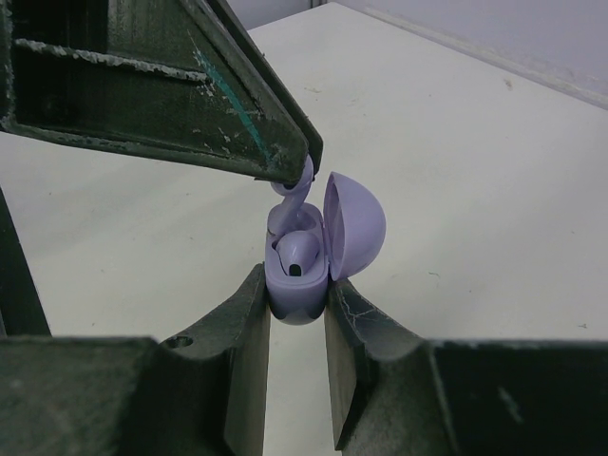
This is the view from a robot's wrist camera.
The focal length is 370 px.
Q1. Is the surface at (324, 296) in front of the surface at (445, 73), as seen from the camera?
A1. Yes

Q2. What's the camera depth reading for the surface at (297, 296)? [meters]
A2. 0.110 m

Q3. Depth estimate for the surface at (605, 100), please. [meters]
A3. 0.501 m

Q4. Which lies at a shorter distance from the camera: the surface at (540, 326) or the surface at (330, 74)?
A4. The surface at (540, 326)

Q5. Guess how far the surface at (377, 236) is from the lens. [meters]
A5. 0.113 m

